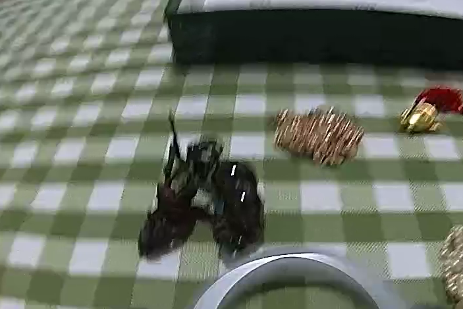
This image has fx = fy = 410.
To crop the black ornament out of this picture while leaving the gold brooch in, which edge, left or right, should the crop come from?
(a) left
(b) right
a
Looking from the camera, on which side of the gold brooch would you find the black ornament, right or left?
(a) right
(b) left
b
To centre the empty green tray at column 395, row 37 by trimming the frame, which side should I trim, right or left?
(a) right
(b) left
b
